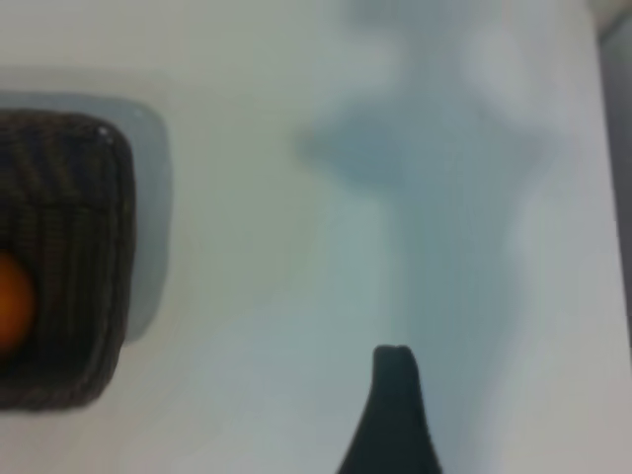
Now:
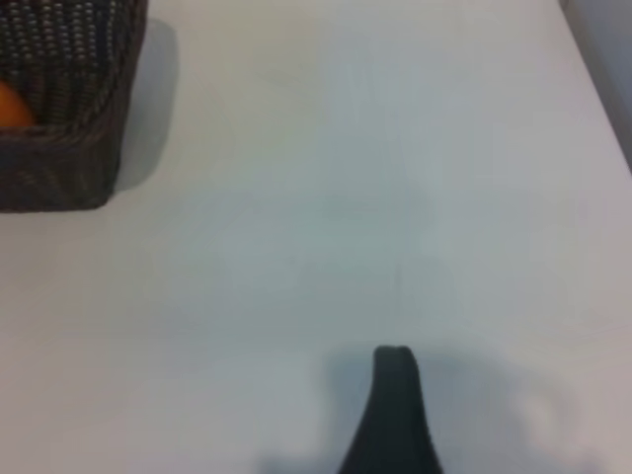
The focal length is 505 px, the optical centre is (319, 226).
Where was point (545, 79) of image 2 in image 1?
[581, 180]
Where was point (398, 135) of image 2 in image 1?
[410, 275]
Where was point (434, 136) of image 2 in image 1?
[449, 275]
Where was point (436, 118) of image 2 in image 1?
[453, 248]
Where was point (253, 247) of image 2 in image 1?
[261, 431]
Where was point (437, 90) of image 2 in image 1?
[457, 202]
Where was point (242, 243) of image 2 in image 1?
[250, 427]
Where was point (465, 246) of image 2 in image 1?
[468, 422]
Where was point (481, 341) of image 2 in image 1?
out of view
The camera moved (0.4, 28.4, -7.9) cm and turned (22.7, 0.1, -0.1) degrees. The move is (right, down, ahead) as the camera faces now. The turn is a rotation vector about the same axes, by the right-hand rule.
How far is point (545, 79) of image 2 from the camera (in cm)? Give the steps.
Match in image 1: (581, 180)
Lens distortion: small
Corrected for the turn = (581, 180) rotated by (-22.7, -0.1, 0.1) degrees = (591, 386)
Disparity in y = 386 − 79 = 307 px
Pixels from centre = 386 − 226 = 160 px
Depth = (focal length × move down − pixels from centre × move ahead) / disparity = (505 × 28.4 − 160 × (-7.9)) / 307 = (14342 − (-1264)) / 307 = 15606 / 307 = 50.8 cm
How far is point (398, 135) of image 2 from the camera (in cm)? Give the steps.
Match in image 1: (410, 275)
Lens distortion: small
Corrected for the turn = (410, 275) rotated by (-22.7, -0.1, 0.1) degrees = (421, 497)
Disparity in y = 497 − 135 = 362 px
Pixels from centre = 497 − 226 = 271 px
Depth = (focal length × move down − pixels from centre × move ahead) / disparity = (505 × 28.4 − 271 × (-7.9)) / 362 = (14342 − (-2140.9)) / 362 = 16482.9 / 362 = 45.5 cm
